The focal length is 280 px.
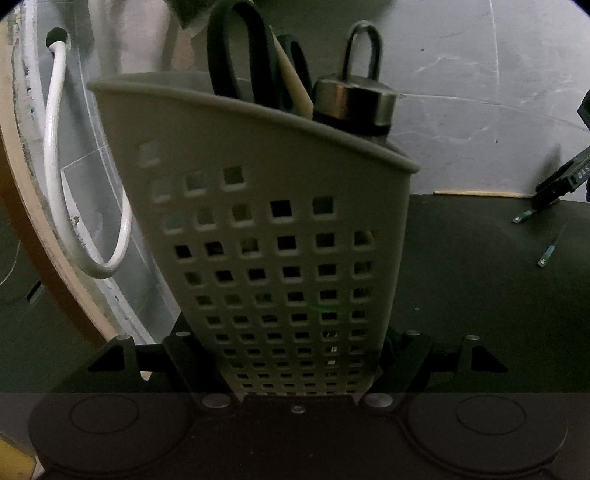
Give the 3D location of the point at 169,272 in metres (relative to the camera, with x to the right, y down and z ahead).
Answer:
(-0.034, 0.007, 0.068)

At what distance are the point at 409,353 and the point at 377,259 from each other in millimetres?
37

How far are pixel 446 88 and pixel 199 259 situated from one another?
0.617 metres

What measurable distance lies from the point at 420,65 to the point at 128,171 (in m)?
0.600

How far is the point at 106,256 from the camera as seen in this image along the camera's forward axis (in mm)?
444

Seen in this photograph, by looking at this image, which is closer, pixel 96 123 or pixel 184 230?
pixel 184 230

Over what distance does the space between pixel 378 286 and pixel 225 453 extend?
0.053 meters

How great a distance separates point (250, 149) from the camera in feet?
0.163

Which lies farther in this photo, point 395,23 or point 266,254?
point 395,23

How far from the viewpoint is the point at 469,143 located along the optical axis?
19.84 inches

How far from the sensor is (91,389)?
50 millimetres

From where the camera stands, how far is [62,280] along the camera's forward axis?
1.177 feet

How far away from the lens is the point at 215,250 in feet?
0.214

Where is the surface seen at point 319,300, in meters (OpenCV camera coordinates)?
(0.006, 0.014, 0.072)

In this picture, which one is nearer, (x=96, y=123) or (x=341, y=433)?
(x=341, y=433)

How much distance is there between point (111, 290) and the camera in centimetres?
45.5

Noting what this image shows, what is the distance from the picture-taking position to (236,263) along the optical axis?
0.213 feet
